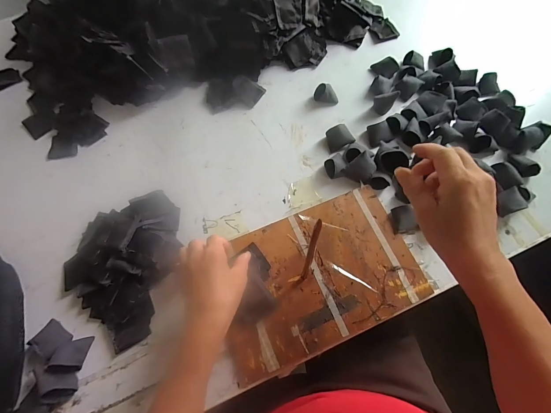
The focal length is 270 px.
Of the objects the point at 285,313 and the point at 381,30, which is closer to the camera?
the point at 285,313

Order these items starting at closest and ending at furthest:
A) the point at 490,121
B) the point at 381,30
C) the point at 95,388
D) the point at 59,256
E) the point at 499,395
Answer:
the point at 499,395
the point at 95,388
the point at 59,256
the point at 490,121
the point at 381,30

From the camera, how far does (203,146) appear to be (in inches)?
18.64

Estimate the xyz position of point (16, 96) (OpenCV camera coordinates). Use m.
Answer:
(-0.493, -0.210, 0.521)

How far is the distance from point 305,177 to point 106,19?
41.8 centimetres

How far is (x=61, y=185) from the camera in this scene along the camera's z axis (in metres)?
0.449

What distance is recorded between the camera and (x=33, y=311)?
0.377 meters

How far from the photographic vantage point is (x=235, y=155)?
1.520 ft

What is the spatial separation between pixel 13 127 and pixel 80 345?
0.416 metres

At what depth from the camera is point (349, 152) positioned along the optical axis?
44.1cm

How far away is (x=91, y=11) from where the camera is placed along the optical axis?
0.442 m

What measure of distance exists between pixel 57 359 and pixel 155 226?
0.646 feet

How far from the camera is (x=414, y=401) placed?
0.367 metres

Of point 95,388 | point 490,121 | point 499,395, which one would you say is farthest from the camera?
point 490,121

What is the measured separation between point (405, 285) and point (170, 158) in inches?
16.36

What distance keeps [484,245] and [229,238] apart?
299mm

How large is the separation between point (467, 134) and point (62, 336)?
2.170 feet

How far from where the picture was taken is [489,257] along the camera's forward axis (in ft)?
0.755

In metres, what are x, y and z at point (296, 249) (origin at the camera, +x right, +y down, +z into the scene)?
(0.031, 0.062, 0.392)

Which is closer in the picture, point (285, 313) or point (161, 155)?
point (285, 313)

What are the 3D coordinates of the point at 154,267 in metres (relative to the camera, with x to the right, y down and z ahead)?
(-0.168, 0.084, 0.380)

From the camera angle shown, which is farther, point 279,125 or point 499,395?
point 279,125

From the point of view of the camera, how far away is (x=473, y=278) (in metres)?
0.238
